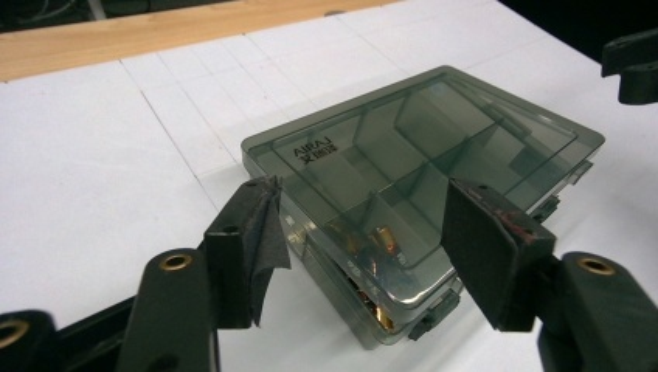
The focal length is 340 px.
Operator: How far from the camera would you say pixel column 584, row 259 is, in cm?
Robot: 6.8 centimeters
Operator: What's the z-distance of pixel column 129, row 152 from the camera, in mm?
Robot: 341 millimeters
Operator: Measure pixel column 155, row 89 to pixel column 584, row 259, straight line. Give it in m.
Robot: 0.447 meters
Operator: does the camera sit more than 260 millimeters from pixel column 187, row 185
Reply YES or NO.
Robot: YES
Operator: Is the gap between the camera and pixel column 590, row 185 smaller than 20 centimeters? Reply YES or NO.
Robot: NO
